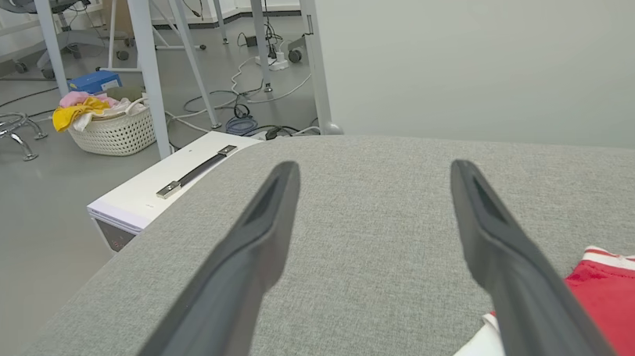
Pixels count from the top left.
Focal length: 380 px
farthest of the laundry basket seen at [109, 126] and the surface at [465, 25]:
laundry basket seen at [109, 126]
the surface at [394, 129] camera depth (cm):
71.6
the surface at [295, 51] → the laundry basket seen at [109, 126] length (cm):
104.4
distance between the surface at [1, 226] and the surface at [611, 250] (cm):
139.6
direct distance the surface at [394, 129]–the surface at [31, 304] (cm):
84.0
